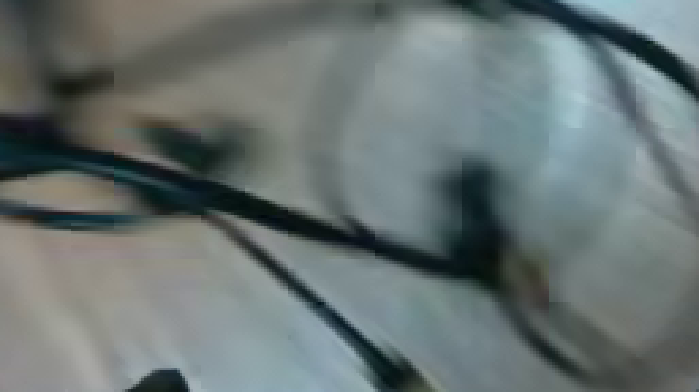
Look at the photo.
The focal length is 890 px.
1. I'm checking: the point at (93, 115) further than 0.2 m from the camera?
Yes
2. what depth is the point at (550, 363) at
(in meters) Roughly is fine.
0.36 m
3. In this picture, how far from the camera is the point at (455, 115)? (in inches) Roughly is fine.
16 in
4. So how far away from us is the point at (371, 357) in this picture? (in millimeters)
419 mm
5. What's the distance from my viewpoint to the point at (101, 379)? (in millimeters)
553 mm
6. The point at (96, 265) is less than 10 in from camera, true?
No
